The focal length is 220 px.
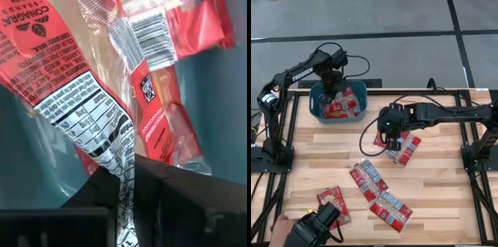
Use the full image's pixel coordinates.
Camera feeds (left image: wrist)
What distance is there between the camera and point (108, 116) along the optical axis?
0.278 feet

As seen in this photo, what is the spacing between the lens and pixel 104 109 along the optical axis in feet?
0.277

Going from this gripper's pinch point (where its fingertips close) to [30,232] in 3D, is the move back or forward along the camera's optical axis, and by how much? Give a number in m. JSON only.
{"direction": "back", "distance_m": 0.074}

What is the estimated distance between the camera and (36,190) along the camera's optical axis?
191mm

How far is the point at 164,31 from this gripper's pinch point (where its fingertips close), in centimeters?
9.2

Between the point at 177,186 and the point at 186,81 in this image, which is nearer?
the point at 177,186

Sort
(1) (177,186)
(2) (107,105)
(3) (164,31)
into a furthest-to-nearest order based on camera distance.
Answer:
1. (3) (164,31)
2. (2) (107,105)
3. (1) (177,186)

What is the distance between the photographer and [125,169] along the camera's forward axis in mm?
85

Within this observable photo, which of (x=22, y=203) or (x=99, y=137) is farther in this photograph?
(x=22, y=203)

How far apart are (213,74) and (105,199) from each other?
0.150 meters

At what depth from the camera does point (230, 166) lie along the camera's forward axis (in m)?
0.181

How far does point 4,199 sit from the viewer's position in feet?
0.475

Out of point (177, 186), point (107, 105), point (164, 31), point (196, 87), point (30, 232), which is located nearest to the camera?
point (30, 232)

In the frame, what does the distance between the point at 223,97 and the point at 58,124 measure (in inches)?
5.45

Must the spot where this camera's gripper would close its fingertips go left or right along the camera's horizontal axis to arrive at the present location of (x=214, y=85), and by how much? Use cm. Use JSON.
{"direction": "right", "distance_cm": 7.1}

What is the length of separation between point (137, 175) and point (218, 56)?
0.130 meters

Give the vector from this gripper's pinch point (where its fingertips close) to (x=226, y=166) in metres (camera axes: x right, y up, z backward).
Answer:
(0.082, -0.015, -0.075)

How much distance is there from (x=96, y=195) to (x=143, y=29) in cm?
11.6

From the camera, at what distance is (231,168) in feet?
0.591

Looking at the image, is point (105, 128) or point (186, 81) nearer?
point (105, 128)

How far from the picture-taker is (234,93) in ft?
0.531

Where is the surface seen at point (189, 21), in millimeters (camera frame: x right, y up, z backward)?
(42, 66, -150)

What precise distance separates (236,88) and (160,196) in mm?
125

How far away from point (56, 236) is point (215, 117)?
173 mm

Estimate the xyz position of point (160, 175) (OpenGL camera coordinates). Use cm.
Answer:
(1.1, -1.6, -7.0)

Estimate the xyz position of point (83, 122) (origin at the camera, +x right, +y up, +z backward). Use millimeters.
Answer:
(-15, 0, -79)

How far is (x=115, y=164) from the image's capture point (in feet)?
0.272
